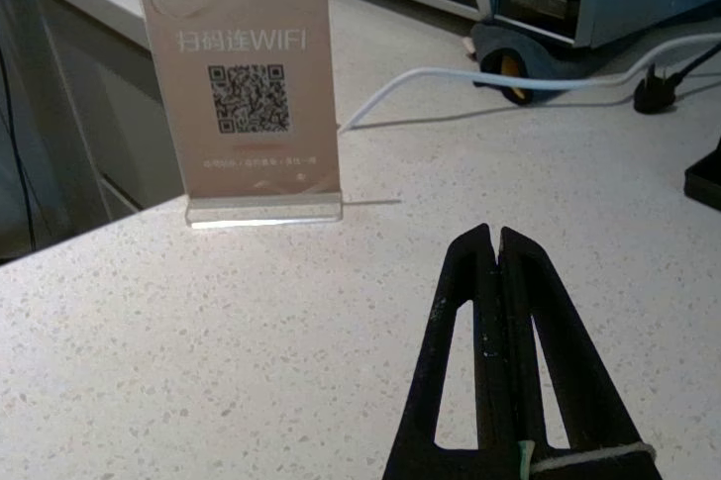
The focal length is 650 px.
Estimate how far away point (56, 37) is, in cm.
103.2
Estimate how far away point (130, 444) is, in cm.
28.8
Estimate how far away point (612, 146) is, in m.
0.515
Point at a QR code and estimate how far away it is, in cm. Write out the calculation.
Location: (247, 85)
Edges: (213, 100), (286, 97)
Size in pixels = √((286 − 213)² + (100 − 97)²) = 73 px
Physical size ≈ 4.3 cm
Depth = focal length × physical size ÷ size in pixels = 650 × 4.3 ÷ 73 = 38.3 cm
